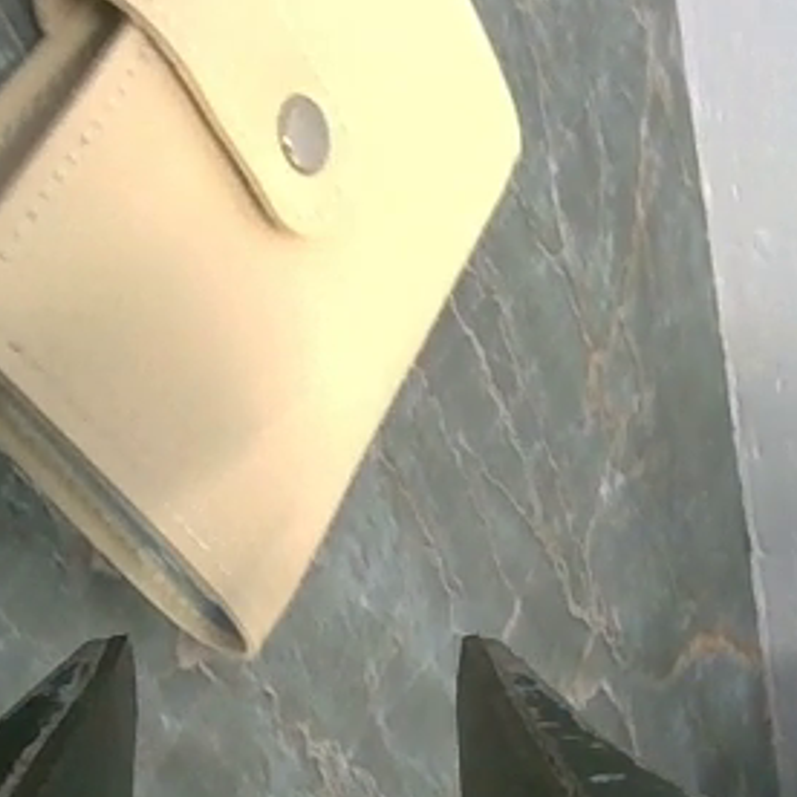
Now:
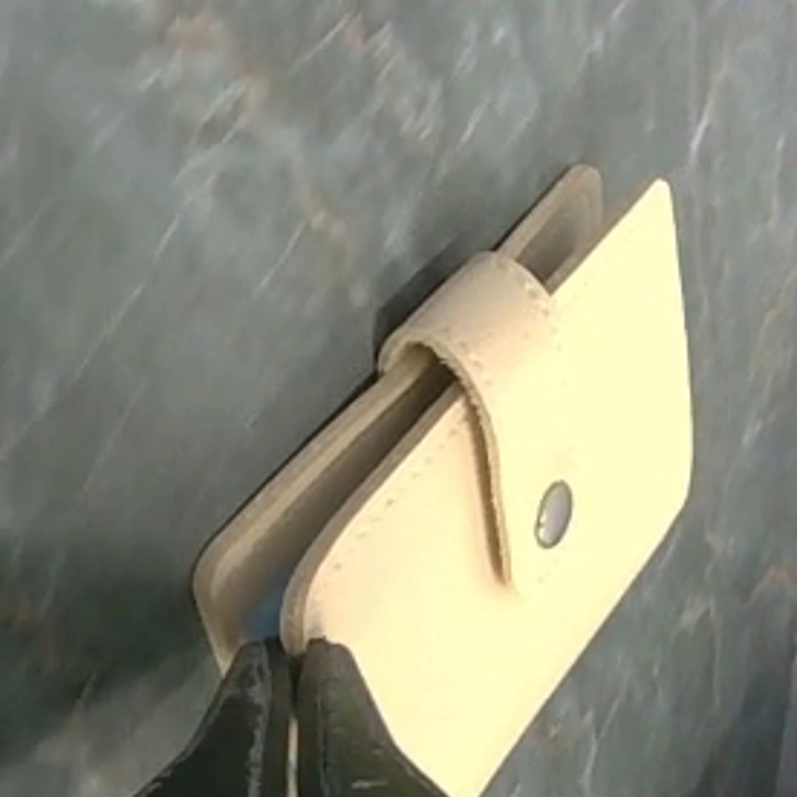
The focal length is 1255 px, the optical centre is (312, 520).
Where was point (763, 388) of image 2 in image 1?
[614, 436]
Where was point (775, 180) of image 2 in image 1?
[557, 206]
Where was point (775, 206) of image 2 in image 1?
[567, 235]
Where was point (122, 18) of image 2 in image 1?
out of view
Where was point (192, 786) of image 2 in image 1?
on the gripper
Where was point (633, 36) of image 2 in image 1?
hidden
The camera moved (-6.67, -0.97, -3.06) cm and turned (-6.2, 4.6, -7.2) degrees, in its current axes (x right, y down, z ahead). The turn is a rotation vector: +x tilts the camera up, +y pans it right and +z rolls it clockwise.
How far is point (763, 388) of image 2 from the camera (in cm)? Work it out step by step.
In image 1: (614, 436)
Lens distortion: small
With the camera's turn undone = (614, 436) rotated by (6.2, -4.6, 7.2) degrees = (529, 333)
Disparity in x = 529 − 763 = -234 px
Pixels from centre = 529 − 312 = 217 px
Depth = (focal length × move right − pixels from centre × move ahead) ÷ disparity = (1255 × (-6.67) − 217 × (-3.06)) ÷ (-234) = (-8370.85 − (-664.02)) ÷ (-234) = -7706.83 ÷ (-234) = 32.9 cm
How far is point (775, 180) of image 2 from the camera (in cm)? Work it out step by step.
In image 1: (557, 206)
Lens distortion: small
With the camera's turn undone = (557, 206) rotated by (6.2, -4.6, 7.2) degrees = (507, 91)
Disparity in x = 507 − 775 = -268 px
Pixels from centre = 507 − 312 = 195 px
Depth = (focal length × move right − pixels from centre × move ahead) ÷ disparity = (1255 × (-6.67) − 195 × (-3.06)) ÷ (-268) = (-8370.85 − (-596.7)) ÷ (-268) = -7774.15 ÷ (-268) = 29.0 cm
